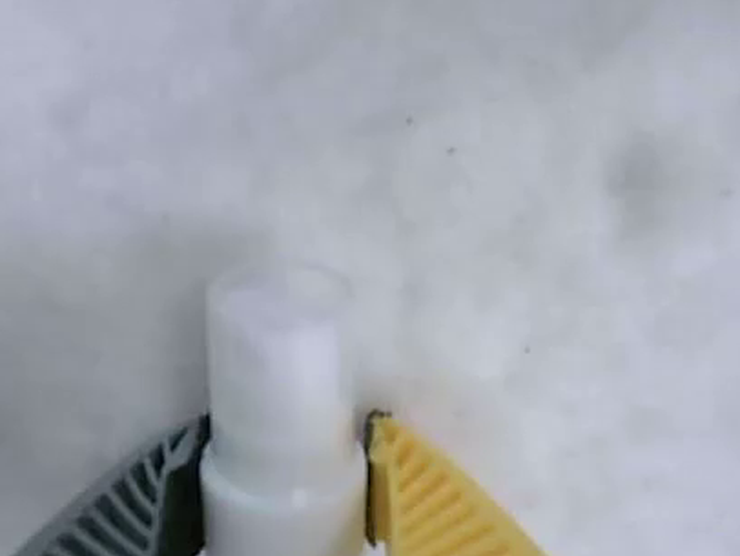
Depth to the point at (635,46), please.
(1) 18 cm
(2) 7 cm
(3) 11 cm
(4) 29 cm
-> (3) 11 cm
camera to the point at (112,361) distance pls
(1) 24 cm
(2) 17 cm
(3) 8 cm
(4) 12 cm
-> (4) 12 cm
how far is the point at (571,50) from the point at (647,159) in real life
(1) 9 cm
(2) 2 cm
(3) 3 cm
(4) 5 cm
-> (2) 2 cm
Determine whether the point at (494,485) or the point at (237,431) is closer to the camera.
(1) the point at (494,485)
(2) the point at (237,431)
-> (2) the point at (237,431)
